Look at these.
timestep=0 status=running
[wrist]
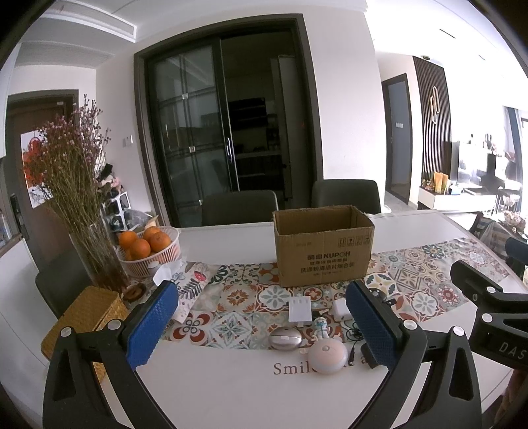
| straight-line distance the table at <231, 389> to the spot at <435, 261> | 65.1cm. |
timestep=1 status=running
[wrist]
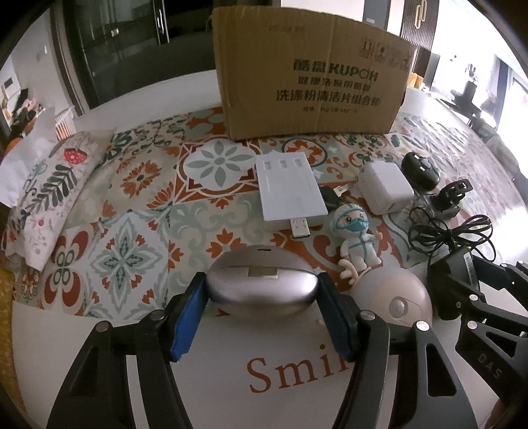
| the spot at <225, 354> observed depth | 10.8cm. |
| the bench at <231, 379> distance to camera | 9.9cm. |
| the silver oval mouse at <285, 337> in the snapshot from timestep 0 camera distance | 33.0cm. |
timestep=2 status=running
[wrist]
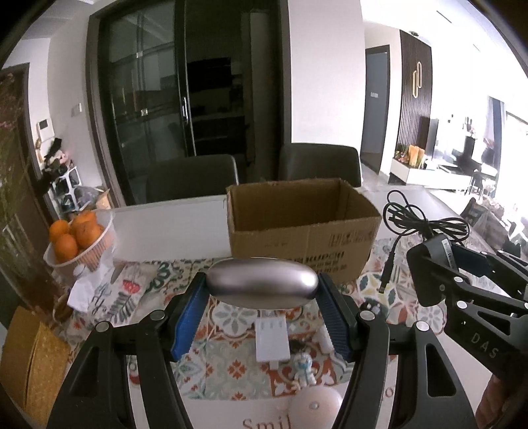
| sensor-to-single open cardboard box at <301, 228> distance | 25.4cm. |
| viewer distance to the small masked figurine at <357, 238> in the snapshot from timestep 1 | 13.1cm. |
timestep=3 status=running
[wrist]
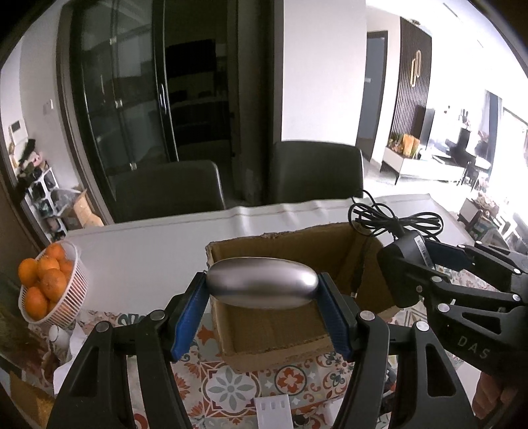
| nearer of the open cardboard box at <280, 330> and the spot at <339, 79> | The open cardboard box at <280, 330>. |
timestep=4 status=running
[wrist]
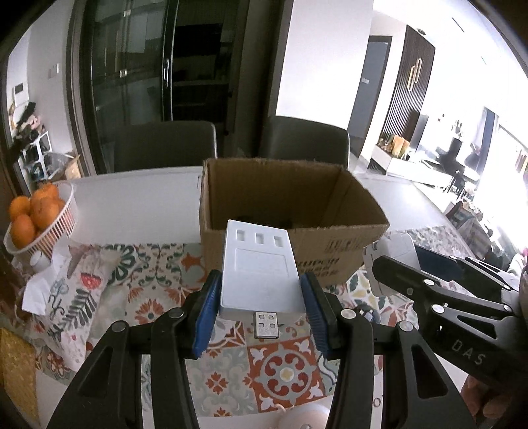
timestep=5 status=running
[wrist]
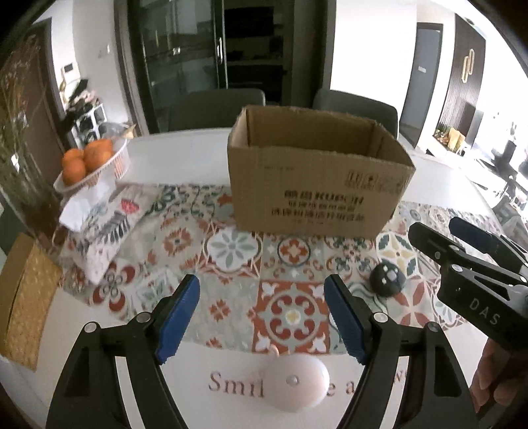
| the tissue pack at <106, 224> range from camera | 26.2cm. |
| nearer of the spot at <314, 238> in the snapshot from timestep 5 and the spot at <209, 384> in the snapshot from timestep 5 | The spot at <209, 384> in the snapshot from timestep 5. |
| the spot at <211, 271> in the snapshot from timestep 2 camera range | 9.9cm. |
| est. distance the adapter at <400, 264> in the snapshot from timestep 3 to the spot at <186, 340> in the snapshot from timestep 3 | 13.8cm. |
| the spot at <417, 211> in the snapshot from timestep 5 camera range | 35.3cm. |
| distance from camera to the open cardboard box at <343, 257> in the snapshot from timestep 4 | 25.4cm. |
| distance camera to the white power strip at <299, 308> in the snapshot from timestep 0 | 40.7cm. |
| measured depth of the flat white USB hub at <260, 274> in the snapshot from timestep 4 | 11.8cm. |
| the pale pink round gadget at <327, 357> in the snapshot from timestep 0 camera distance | 27.4cm. |
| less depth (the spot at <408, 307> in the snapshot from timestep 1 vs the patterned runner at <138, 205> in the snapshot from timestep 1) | The spot at <408, 307> in the snapshot from timestep 1. |
